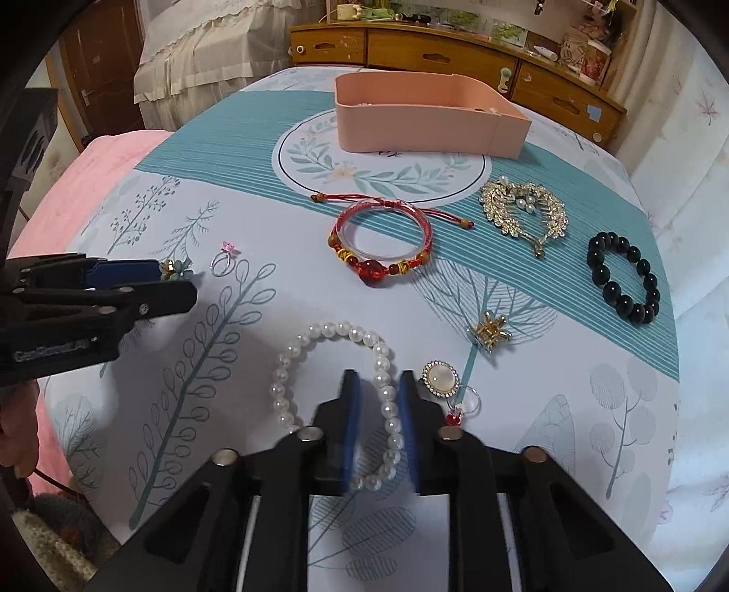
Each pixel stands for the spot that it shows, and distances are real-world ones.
> Straight-line distance, the point at <280, 92> to the point at <423, 112>?
A straight line from the point at <280, 92> to the point at <423, 112> would be 27.9 cm long.
> Could you tell me how far apart the point at <190, 159> and the point at <438, 265> really are?
The distance from the point at <190, 159> to the point at <438, 265> is 29.3 cm.
> How far back from the lens is the point at <280, 92>?
The point at <280, 92> sits 30.5 cm from the camera.
> please estimate depth for the point at <438, 265>
The z-distance from the camera to the point at <438, 265> is 16.1 cm.
> What's the distance to the point at <146, 286> from the camera position?
Along the camera's viewing axis, the point at <146, 286> is 10.2 cm out.
> What's the z-distance of the point at <190, 159> from the camera?
Seen from the camera, the point at <190, 159> lies at a depth of 22.6 cm.
> Checking: how far is the point at <335, 381> from my camera right now?
Along the camera's viewing axis, the point at <335, 381> is 13.0 cm out.
